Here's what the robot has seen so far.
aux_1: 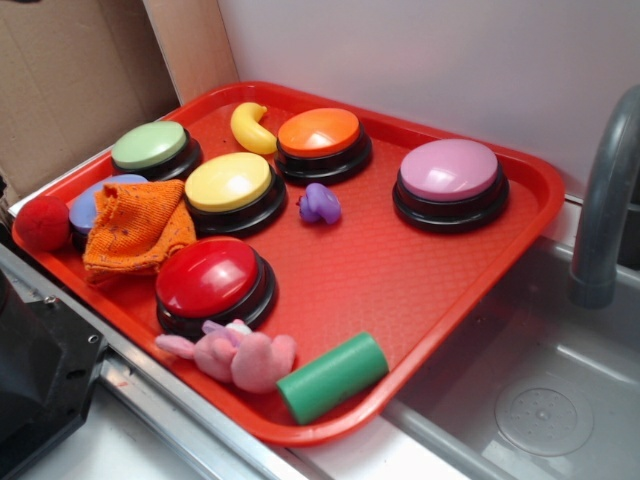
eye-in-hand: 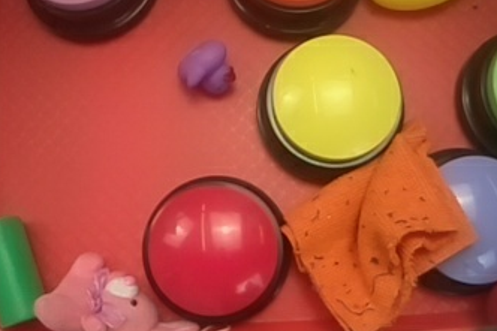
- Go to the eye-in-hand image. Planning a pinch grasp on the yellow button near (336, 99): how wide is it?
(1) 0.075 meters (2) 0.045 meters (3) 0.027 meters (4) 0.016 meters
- 1
